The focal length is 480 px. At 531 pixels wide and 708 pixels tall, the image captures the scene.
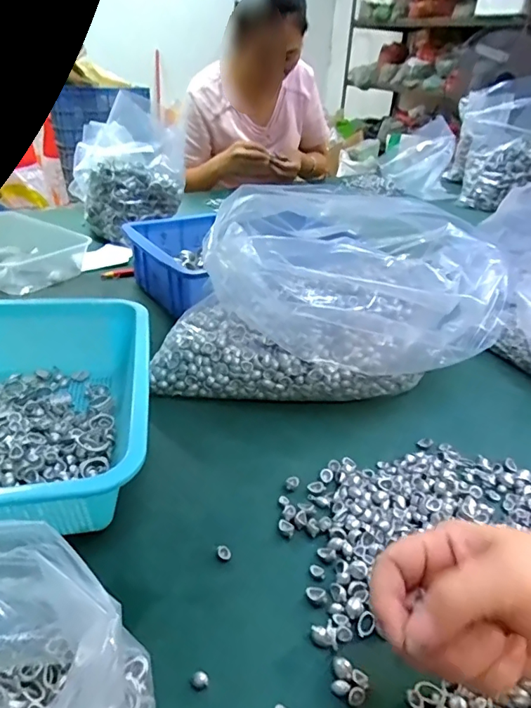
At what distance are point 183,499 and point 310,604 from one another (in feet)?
0.400

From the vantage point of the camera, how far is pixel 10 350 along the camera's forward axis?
19.21 inches

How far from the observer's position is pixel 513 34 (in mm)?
2136

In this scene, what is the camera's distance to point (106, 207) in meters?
0.816

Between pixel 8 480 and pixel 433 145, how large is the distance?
1320mm

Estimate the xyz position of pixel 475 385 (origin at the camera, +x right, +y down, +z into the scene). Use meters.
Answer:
(0.238, 0.035, 0.545)

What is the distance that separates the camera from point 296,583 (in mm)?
317

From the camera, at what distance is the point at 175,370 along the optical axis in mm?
474

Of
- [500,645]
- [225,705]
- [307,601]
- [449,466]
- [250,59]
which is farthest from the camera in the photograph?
[250,59]

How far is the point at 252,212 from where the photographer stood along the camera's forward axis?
1.561 ft

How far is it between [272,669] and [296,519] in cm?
10.4

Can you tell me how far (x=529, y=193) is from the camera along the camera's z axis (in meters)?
0.612

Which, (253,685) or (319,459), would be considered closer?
(253,685)

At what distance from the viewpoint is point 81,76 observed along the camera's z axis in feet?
7.971

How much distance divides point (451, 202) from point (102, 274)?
36.69 inches

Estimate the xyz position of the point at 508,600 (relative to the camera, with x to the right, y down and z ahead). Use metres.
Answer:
(0.107, 0.109, 0.214)

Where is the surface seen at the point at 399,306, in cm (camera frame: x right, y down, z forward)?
(12.9, -4.6, 46.6)

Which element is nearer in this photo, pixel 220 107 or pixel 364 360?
pixel 364 360

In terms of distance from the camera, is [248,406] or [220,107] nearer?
[248,406]

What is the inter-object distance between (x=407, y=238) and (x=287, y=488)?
12.08 inches

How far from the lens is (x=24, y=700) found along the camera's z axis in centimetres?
21.7

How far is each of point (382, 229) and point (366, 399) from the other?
192mm

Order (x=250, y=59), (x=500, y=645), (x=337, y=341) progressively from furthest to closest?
(x=250, y=59) > (x=337, y=341) > (x=500, y=645)
